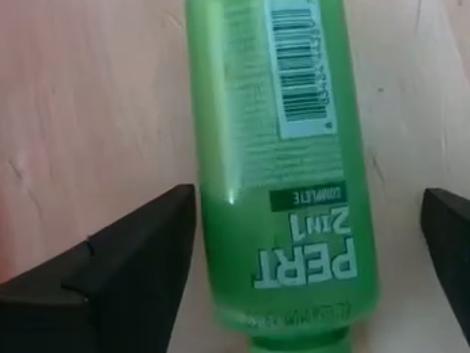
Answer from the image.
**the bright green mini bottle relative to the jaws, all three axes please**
Left by 0.8cm, then up by 2.2cm, then back by 1.1cm

